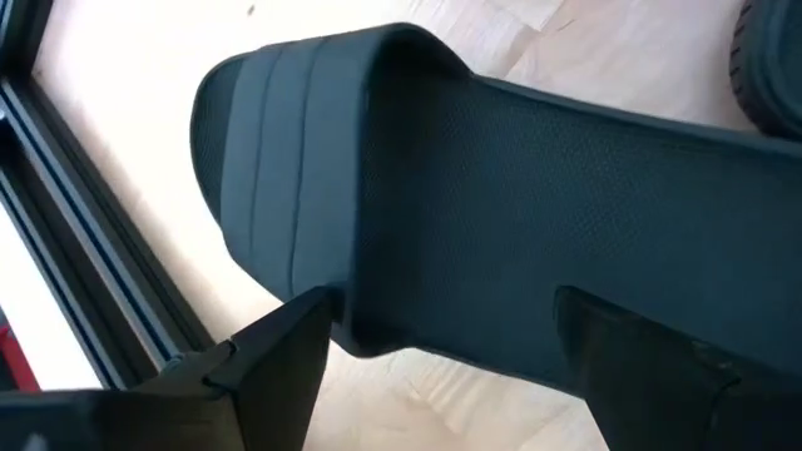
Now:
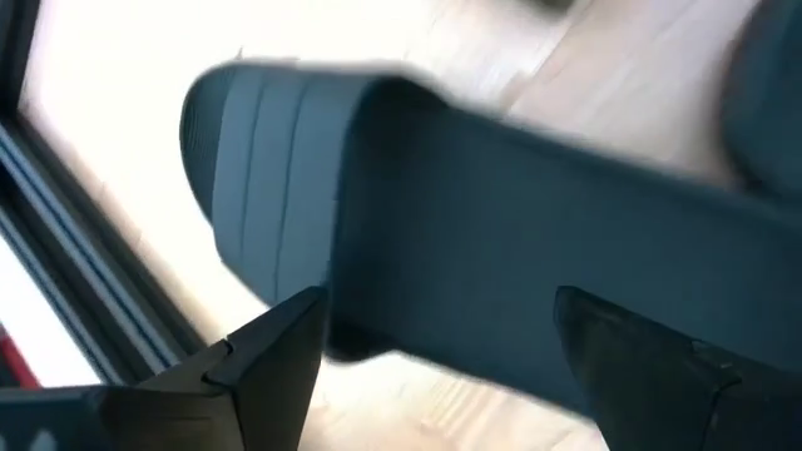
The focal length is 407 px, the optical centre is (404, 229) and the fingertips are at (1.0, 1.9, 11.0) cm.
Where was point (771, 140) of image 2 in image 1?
[798, 70]
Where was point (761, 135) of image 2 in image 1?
[786, 66]
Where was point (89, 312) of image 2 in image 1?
[89, 297]
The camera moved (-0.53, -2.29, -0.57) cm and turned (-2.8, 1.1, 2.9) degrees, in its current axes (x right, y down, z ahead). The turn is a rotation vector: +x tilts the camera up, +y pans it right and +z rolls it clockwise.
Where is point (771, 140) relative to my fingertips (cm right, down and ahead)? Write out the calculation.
Same point in image 1: (798, 70)
Lens distortion: small
Without the rotation = (798, 70) rotated by (2.8, -1.1, -2.9) degrees = (782, 30)
Parallax in y = 30 - 140 = -110 px
Pixels from centre = 30 - 229 = -199 px
Depth = (focal length · move down - pixels from centre · move ahead) / parallax = (407 · (-2.29) - (-199) · (-0.57)) / (-110) = (-932.03 - 113.43) / (-110) = -1045.46 / (-110) = 9.5 cm
Right of the camera = (x - centre x) · depth / focal length = (771 - 404) · 9.5 / 407 = 8.6 cm
Down from the camera = (y - centre y) · depth / focal length = (140 - 229) · 9.5 / 407 = -2.1 cm
Offset = (right, down, depth) - fingertips = (8.6, -2.1, 9.5) - (1.0, 1.9, 11.0) = (7.6, -4.0, -1.5) cm
Between the fingers? no
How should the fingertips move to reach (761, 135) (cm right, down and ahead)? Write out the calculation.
Same point in image 1: (786, 66)
Lens distortion: small
Without the rotation = (786, 66) rotated by (2.8, -1.1, -2.9) degrees = (771, 26)
Parallax in y = 26 - 135 = -109 px
Pixels from centre = 26 - 229 = -203 px
Depth = (focal length · move down - pixels from centre · move ahead) / parallax = (407 · (-2.29) - (-203) · (-0.57)) / (-109) = (-932.03 - 115.71) / (-109) = -1047.74 / (-109) = 9.6 cm
Right of the camera ≈ 8.6 cm
Down from the camera ≈ -2.3 cm
Offset = (right, down, depth) - fingertips = (8.6, -2.3, 9.6) - (1.0, 1.9, 11.0) = (7.6, -4.2, -1.4) cm
Between the fingers? no
